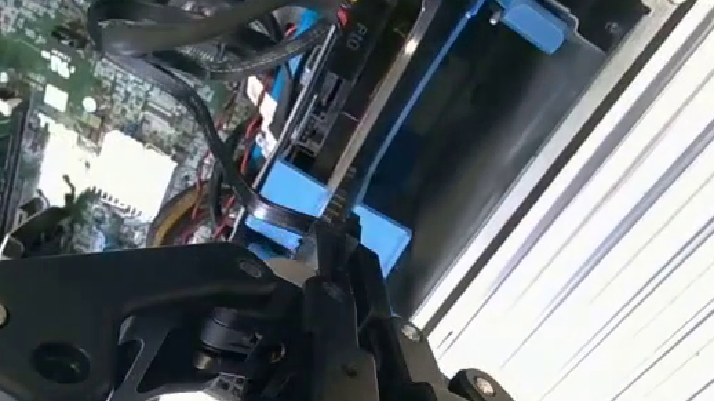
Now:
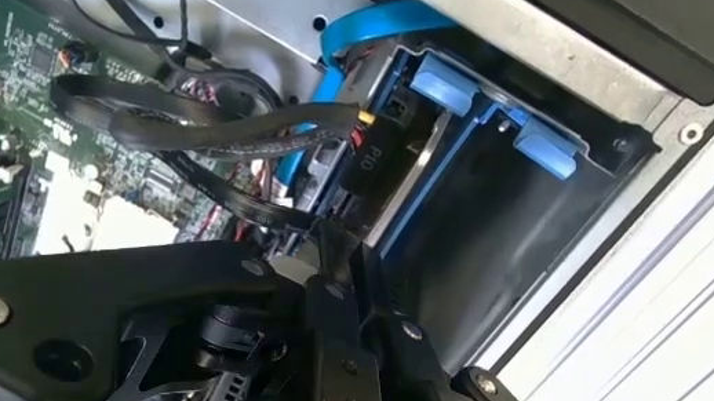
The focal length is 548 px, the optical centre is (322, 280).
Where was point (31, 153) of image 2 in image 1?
[29, 87]
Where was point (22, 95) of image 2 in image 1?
[19, 26]
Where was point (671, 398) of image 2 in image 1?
[672, 337]
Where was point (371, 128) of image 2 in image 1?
[356, 5]
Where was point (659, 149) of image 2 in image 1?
[647, 10]
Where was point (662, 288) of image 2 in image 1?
[664, 221]
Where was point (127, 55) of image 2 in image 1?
out of view
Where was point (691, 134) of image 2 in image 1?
out of view
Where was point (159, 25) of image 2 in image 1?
out of view
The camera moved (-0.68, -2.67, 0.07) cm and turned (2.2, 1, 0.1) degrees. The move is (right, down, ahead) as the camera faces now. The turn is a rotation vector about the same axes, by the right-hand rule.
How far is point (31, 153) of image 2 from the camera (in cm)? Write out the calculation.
In image 1: (29, 87)
Lens distortion: small
Corrected for the turn = (29, 87) rotated by (-2.2, -1, -0.1) degrees = (20, 109)
Shift in y = 109 - 153 = -44 px
Pixels from centre = 109 - 280 = -171 px
Depth = (focal length * move down - pixels from centre * move ahead) / shift = (548 * (-2.67) - (-171) * 0.07) / (-44) = (-1463.16 - (-11.97)) / (-44) = -1451.19 / (-44) = 33.0 cm
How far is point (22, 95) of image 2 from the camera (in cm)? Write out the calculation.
In image 1: (19, 26)
Lens distortion: small
Corrected for the turn = (19, 26) rotated by (-2.2, -1, -0.1) degrees = (11, 49)
Shift in y = 49 - 95 = -46 px
Pixels from centre = 49 - 280 = -231 px
Depth = (focal length * move down - pixels from centre * move ahead) / shift = (548 * (-2.67) - (-231) * 0.07) / (-46) = (-1463.16 - (-16.17)) / (-46) = -1446.99 / (-46) = 31.5 cm
